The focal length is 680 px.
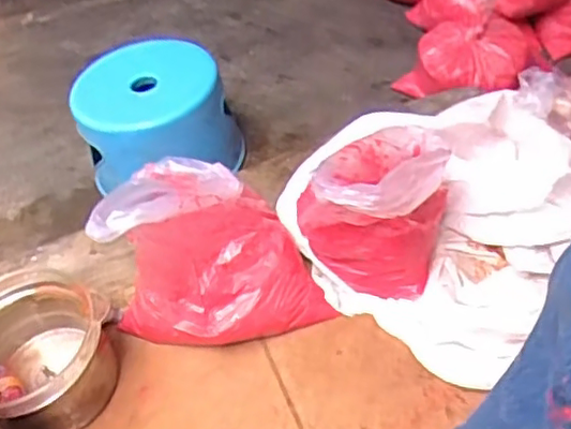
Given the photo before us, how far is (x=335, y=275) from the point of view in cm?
80.5

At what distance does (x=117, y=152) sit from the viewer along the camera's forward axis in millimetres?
929

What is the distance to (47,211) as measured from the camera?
3.358ft

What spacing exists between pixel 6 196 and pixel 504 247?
0.734 m

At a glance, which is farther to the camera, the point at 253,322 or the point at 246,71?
the point at 246,71

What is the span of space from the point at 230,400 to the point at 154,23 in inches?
31.34

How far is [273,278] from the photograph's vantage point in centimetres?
77.3

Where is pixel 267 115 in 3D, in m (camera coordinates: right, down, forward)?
(-0.029, -0.159, 1.086)

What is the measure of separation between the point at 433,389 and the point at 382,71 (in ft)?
1.924

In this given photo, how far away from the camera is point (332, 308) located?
79.5cm

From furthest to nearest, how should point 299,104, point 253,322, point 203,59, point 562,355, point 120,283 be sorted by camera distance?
1. point 299,104
2. point 203,59
3. point 120,283
4. point 253,322
5. point 562,355

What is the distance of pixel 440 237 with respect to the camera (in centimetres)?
83.6

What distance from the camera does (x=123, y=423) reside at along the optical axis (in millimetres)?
761

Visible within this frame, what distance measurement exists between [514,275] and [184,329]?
0.380 metres

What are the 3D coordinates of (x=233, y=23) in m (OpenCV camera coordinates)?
(-0.097, -0.356, 1.263)

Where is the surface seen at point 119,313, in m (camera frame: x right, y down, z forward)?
(-0.203, 0.122, 0.837)

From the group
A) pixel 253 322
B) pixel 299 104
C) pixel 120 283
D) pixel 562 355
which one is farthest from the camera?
pixel 299 104

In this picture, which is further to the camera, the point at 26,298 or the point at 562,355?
the point at 26,298

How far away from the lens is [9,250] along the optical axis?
991 mm

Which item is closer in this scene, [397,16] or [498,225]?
[498,225]

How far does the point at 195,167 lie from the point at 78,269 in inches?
7.89

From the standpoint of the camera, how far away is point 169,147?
0.927 metres

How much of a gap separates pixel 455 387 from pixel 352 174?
0.836 feet
